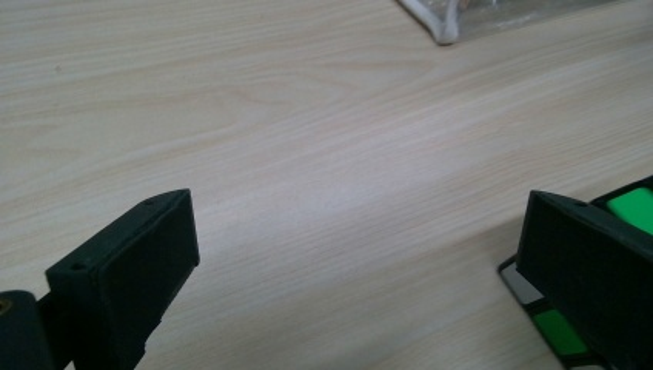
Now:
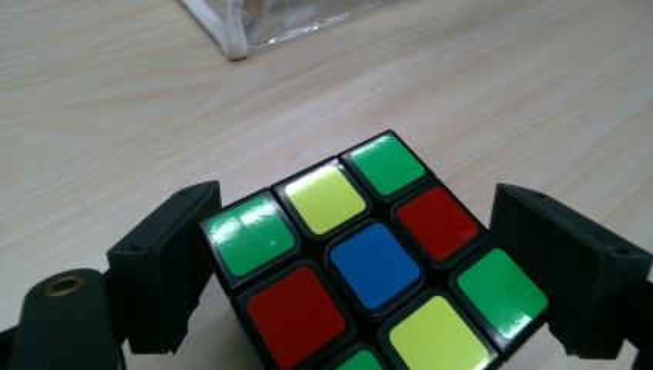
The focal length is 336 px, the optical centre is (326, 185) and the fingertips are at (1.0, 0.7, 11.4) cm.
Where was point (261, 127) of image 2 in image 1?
[473, 100]
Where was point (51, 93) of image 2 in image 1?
[307, 53]
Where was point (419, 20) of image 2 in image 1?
[602, 27]
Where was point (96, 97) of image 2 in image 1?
[340, 60]
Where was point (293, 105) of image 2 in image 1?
[497, 87]
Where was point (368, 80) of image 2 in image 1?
[560, 75]
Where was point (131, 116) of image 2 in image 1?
[370, 78]
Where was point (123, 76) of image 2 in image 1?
[357, 47]
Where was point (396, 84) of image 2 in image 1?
[586, 80]
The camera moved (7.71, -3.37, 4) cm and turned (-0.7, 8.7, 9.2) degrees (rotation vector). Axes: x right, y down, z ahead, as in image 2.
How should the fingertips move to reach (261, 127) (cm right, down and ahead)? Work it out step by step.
Match in image 1: (473, 100)
Lens distortion: small
With the camera's turn undone = (473, 100) rotated by (0.7, -8.7, -9.2) degrees = (401, 82)
Shift in x = 401 - 261 = 140 px
Pixels from centre = 401 - 326 = 75 px
Depth = (focal length · move right - pixels from centre · move ahead) / shift = (336 · 7.71 - 75 · 4) / 140 = (2590.56 - 300) / 140 = 2290.56 / 140 = 16.4 cm
Right of the camera = (x - centre x) · depth / focal length = (261 - 326) · 16.4 / 336 = -3.2 cm
Down from the camera = (y - centre y) · depth / focal length = (127 - 185) · 16.4 / 336 = -2.8 cm
Offset = (right, down, depth) - fingertips = (-3.2, -2.8, 16.4) - (1.0, 0.7, 11.4) = (-4.2, -3.5, 5.0) cm
If I closed now, would that point be between the fingertips? no
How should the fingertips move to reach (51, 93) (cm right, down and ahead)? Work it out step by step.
Match in image 1: (307, 53)
Lens distortion: small
With the camera's turn undone = (307, 53) rotated by (0.7, -8.7, -9.2) degrees = (233, 54)
Shift in x = 233 - 51 = 182 px
Pixels from centre = 233 - 326 = -93 px
Depth = (focal length · move right - pixels from centre · move ahead) / shift = (336 · 7.71 - (-93) · 4) / 182 = (2590.56 - (-372)) / 182 = 2962.56 / 182 = 16.3 cm
Right of the camera ≈ -13.5 cm
Down from the camera ≈ -4.5 cm
Offset = (right, down, depth) - fingertips = (-13.5, -4.5, 16.3) - (1.0, 0.7, 11.4) = (-14.5, -5.2, 4.9) cm
If I closed now, would that point be between the fingertips? no
